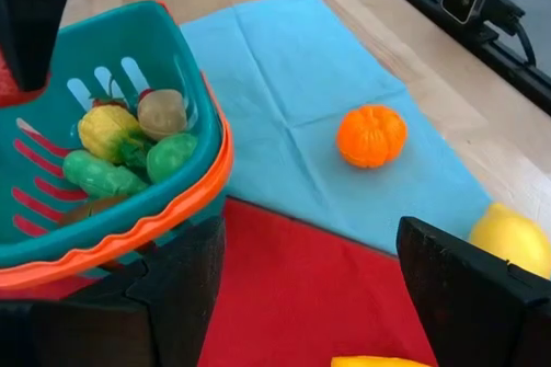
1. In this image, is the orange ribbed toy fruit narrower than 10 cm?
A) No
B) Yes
B)
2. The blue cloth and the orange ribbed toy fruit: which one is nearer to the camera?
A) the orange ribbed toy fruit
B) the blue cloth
A)
